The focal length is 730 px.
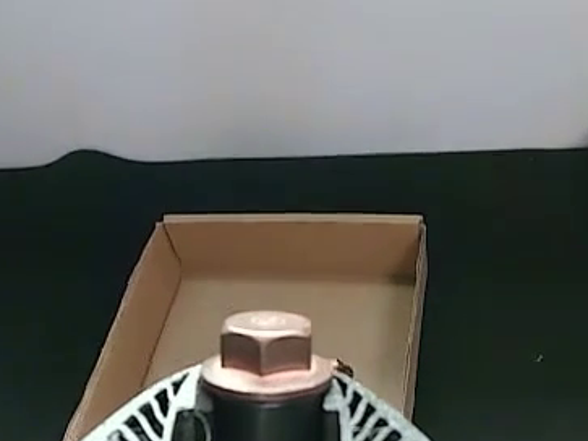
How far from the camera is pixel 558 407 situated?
34.7 cm

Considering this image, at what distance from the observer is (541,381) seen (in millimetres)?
360

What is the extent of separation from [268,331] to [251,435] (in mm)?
17

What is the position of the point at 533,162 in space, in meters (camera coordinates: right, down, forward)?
(0.155, -0.037, 0.477)

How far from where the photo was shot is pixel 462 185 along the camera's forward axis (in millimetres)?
476

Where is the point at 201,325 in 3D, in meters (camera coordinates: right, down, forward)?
(-0.055, 0.063, 0.434)

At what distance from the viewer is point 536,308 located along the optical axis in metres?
0.39

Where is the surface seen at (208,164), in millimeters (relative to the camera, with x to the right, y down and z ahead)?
(-64, -42, 553)

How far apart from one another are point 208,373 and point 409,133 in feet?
1.29

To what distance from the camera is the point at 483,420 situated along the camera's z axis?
0.35m

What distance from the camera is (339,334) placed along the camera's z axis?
406 millimetres

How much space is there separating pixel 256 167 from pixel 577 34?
0.752ft

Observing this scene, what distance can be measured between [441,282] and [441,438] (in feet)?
0.33

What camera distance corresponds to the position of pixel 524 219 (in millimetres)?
442

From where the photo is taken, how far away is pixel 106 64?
1.680 feet

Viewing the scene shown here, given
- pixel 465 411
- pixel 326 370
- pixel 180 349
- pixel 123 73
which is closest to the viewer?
pixel 326 370

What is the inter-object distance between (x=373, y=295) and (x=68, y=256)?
22.3 centimetres

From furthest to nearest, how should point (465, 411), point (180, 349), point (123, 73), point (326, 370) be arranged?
point (123, 73)
point (180, 349)
point (465, 411)
point (326, 370)

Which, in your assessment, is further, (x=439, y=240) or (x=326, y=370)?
(x=439, y=240)

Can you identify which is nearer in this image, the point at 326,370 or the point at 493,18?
the point at 326,370

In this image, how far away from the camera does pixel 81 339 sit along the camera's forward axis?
45.0cm

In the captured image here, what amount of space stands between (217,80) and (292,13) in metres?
0.07

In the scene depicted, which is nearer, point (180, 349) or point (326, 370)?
point (326, 370)
